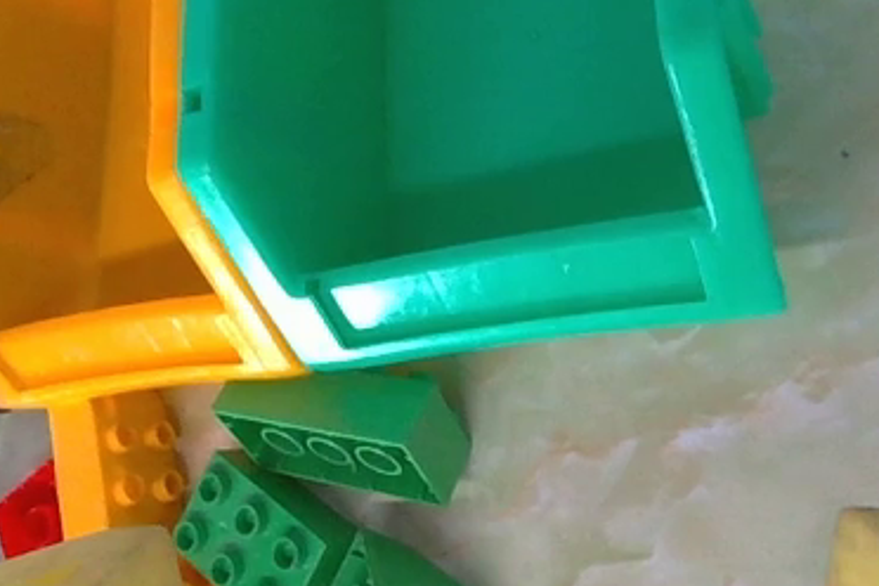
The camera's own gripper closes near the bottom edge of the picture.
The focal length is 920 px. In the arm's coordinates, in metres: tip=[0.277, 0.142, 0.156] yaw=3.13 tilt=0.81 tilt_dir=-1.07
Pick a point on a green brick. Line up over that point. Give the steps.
Green brick: at (355, 431)
Going straight down, the gripper lands at: (784, 488)
Error right in the image: about -0.096 m
Error up in the image: about 0.016 m
Image right, in the arm's axes = (cos(yaw), sin(yaw)) = (cos(3.13), sin(3.13)) = (-1.000, 0.012)
Image up, in the arm's axes = (-sin(yaw), cos(yaw)) = (-0.012, -1.000)
Move = error right * image right + error up * image up = -0.096 * (-1.000, 0.012) + 0.016 * (-0.012, -1.000) = (0.096, -0.017) m
New position = tip + move = (0.277, 0.142) + (0.096, -0.017) = (0.373, 0.125) m
Distance to move = sqrt(0.096^2 + (-0.017)^2) = 0.097 m
Already lined up (within 0.02 m)? 0.097 >= 0.02, so no
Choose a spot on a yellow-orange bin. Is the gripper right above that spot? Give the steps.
Yellow-orange bin: at (15, 230)
Going straight down, the gripper lands at: (784, 488)
Error right in the image: about -0.220 m
Error up in the image: about 0.080 m
Image right, in the arm's axes = (cos(yaw), sin(yaw)) = (cos(3.13), sin(3.13)) = (-1.000, 0.012)
Image up, in the arm's axes = (-sin(yaw), cos(yaw)) = (-0.012, -1.000)
Move = error right * image right + error up * image up = -0.220 * (-1.000, 0.012) + 0.080 * (-0.012, -1.000) = (0.219, -0.083) m
New position = tip + move = (0.277, 0.142) + (0.219, -0.083) = (0.496, 0.059) m
Distance to move = sqrt(0.219^2 + (-0.083)^2) = 0.234 m
Lined up (within 0.02 m)? 0.234 >= 0.02, so no
